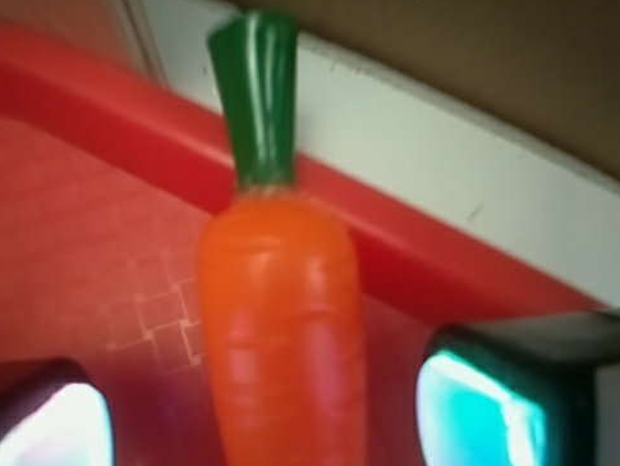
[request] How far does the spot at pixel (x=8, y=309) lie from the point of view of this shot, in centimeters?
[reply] Around 9.9 cm
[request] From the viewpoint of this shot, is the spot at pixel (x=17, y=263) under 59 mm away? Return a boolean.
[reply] False
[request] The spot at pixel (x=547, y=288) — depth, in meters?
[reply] Around 0.096 m
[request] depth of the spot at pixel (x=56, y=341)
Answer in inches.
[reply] Around 3.9 in
